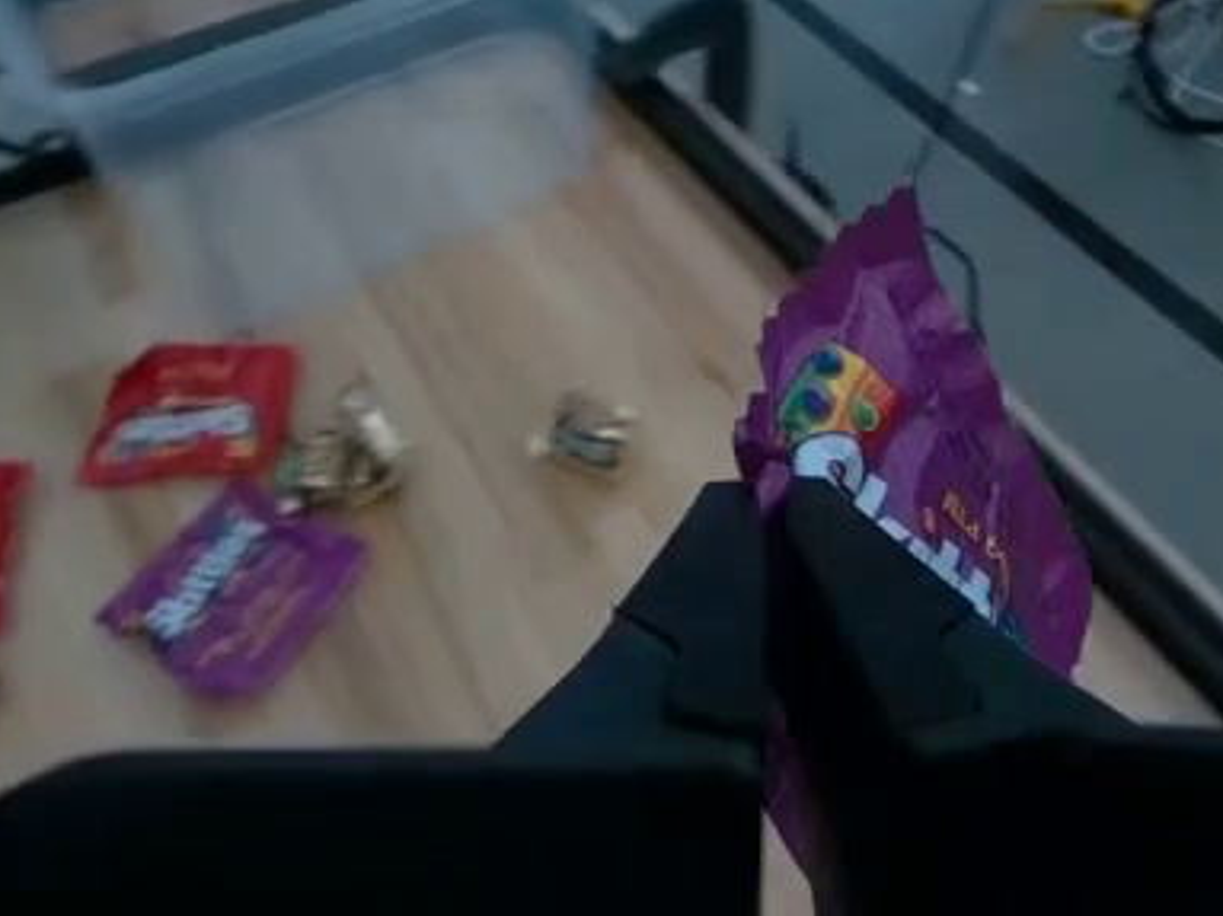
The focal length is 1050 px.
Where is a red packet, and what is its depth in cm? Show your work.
Location: (196, 416)
Opposite edges: (103, 414), (288, 414)
Size in the image = 288 − 103 = 185 px
Physical size ≈ 7.9 cm
Distance = focal length × physical size / size in the image = 1050 × 7.9 / 185 = 44.8 cm
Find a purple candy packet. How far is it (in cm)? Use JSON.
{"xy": [876, 416], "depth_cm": 11.8}
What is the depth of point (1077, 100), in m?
1.98
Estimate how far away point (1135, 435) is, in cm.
148.4
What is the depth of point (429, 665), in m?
0.38
